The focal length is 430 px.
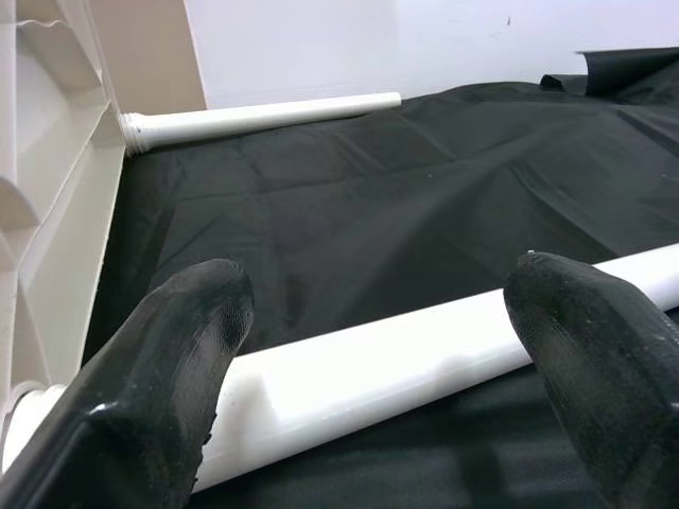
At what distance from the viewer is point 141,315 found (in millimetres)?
70

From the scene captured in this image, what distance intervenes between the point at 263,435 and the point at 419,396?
6.0cm

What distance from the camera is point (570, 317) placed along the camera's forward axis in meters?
0.076

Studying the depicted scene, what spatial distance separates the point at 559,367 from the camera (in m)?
0.079

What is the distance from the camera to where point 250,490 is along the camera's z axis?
15.4cm

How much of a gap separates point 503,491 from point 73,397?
152mm

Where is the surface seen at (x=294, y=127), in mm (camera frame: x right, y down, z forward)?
(-56, -139, 483)

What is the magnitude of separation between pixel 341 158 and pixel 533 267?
36.7cm

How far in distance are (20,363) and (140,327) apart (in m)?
0.082

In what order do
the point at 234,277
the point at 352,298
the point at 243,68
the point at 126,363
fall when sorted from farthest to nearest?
the point at 243,68 > the point at 352,298 > the point at 234,277 > the point at 126,363

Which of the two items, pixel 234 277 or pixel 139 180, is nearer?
pixel 234 277

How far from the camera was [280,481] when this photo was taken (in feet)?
0.514

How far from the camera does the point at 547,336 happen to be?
0.083 m

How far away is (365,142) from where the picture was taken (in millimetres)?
474

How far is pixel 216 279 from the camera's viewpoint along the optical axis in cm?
8.5

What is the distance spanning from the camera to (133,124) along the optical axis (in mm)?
406

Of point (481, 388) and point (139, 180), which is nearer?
point (481, 388)

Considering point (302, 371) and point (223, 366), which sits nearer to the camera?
point (223, 366)

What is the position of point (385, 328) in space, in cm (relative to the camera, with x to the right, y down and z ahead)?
(1.6, 3.1, 17.4)

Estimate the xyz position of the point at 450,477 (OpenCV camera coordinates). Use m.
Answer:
(0.039, 0.084, 0.160)

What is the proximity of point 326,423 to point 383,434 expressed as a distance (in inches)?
1.43

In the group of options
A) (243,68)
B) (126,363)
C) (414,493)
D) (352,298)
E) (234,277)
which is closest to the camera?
(126,363)

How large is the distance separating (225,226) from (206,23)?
42.5 centimetres
